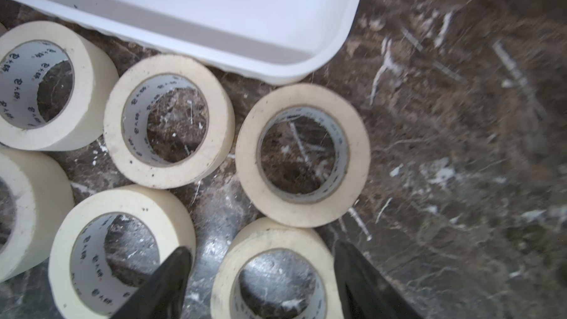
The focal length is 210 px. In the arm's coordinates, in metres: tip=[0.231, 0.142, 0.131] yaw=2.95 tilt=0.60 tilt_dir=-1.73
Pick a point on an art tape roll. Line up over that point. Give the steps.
Art tape roll: at (36, 45)
Spot straight below the gripper: (268, 213)
Offset right in the image ≈ -0.228 m
Offset up in the image ≈ 0.145 m
Image right, in the arm's axes = (cos(yaw), sin(yaw)) = (cos(2.95), sin(2.95)) = (-0.982, 0.190)
Image up, in the arm's axes = (-sin(yaw), cos(yaw)) = (-0.190, -0.982)
Move = offset right × image right + offset up × image up = -0.228 × (-0.982, 0.190) + 0.145 × (-0.190, -0.982) = (0.196, -0.186) m
Target = tip + move = (0.231, 0.142) + (0.196, -0.186) = (0.427, -0.044) m
Distance to move = √(0.196² + (-0.186)²) = 0.270 m
Lined up before the move (within 0.02 m)? 0.270 ≥ 0.02, so no
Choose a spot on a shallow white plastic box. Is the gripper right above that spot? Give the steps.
Shallow white plastic box: at (256, 12)
Spot straight below the gripper: (268, 213)
Offset right in the image ≈ -0.014 m
Offset up in the image ≈ 0.193 m
Image right, in the arm's axes = (cos(yaw), sin(yaw)) = (cos(2.95), sin(2.95)) = (-0.982, 0.190)
Image up, in the arm's axes = (-sin(yaw), cos(yaw)) = (-0.190, -0.982)
Move = offset right × image right + offset up × image up = -0.014 × (-0.982, 0.190) + 0.193 × (-0.190, -0.982) = (-0.023, -0.192) m
Target = tip + move = (0.231, 0.142) + (-0.023, -0.192) = (0.208, -0.050) m
Distance to move = √((-0.023)² + (-0.192)²) = 0.193 m
Lined up (within 0.02 m)? 0.193 ≥ 0.02, so no
